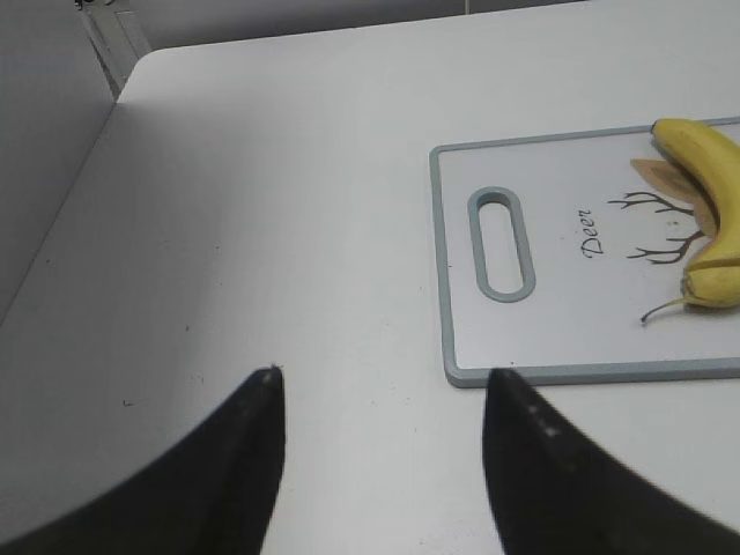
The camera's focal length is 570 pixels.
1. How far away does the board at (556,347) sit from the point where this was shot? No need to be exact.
36 centimeters or so.
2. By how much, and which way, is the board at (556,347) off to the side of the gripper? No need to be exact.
Just about 11 centimeters to the right.
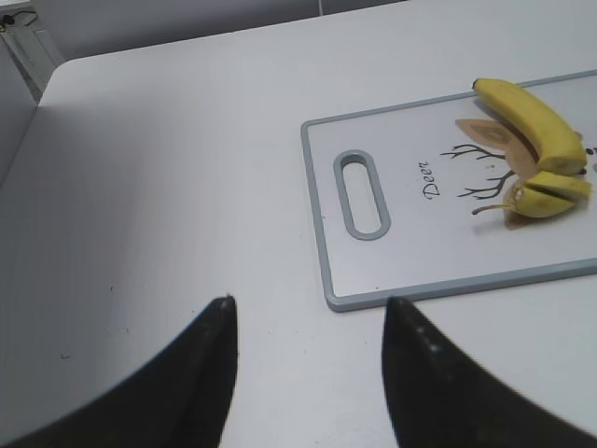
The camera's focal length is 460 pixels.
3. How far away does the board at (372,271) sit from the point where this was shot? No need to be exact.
37 centimeters or so.
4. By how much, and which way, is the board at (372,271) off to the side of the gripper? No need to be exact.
Just about 6 centimeters to the right.
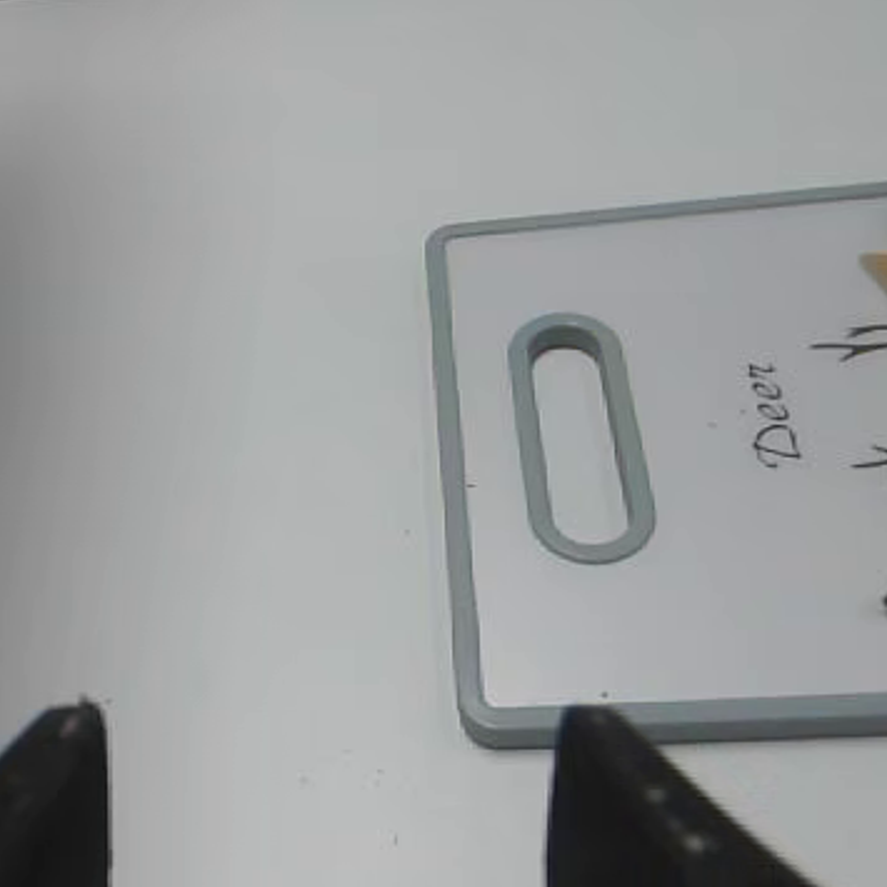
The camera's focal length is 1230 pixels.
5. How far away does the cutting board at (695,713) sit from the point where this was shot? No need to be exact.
35 centimeters or so.
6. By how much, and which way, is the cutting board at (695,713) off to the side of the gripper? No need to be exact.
Just about 11 centimeters to the right.
